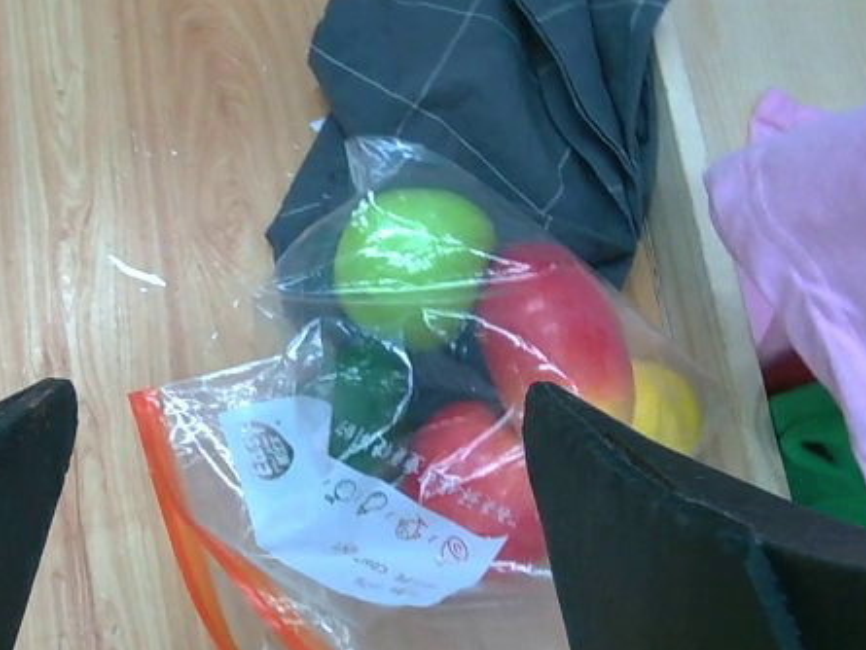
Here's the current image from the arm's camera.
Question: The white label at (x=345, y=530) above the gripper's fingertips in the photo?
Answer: No.

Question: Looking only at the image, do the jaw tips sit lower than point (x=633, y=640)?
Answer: No.

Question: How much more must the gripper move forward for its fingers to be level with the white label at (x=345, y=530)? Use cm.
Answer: The white label at (x=345, y=530) is 4.3 centimeters ahead.

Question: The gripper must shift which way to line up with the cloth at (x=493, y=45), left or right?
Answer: Right.

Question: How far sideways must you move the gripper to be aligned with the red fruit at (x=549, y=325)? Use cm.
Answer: It comes to 9.9 centimeters to the right.

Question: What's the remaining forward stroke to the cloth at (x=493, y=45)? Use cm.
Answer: Looks like 30.6 centimeters.

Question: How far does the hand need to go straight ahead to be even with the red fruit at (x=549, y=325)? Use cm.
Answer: 11.6 centimeters in the pointing direction.

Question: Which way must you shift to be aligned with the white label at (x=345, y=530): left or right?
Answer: Should be right.

